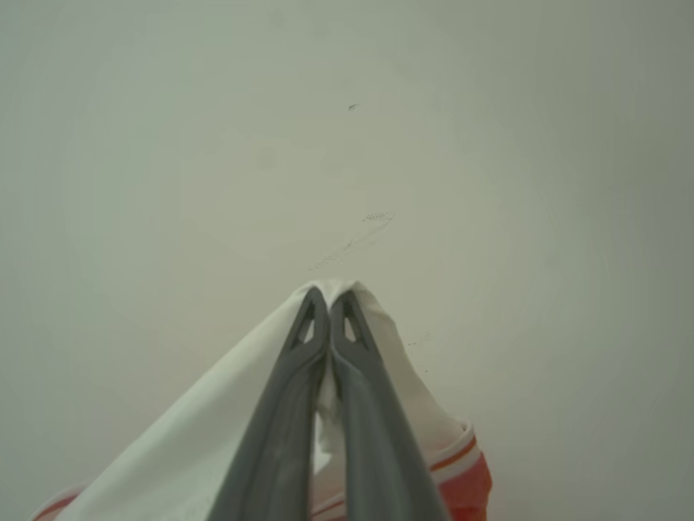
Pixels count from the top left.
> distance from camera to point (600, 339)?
12.0 in.
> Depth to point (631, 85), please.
Maybe 13.2 in.
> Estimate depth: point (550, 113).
About 13.4 in.
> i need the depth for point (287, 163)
Approximately 14.2 in.
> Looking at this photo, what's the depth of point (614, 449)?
Depth: 10.8 in.
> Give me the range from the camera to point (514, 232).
About 13.2 in.
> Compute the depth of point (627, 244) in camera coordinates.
Around 12.9 in.
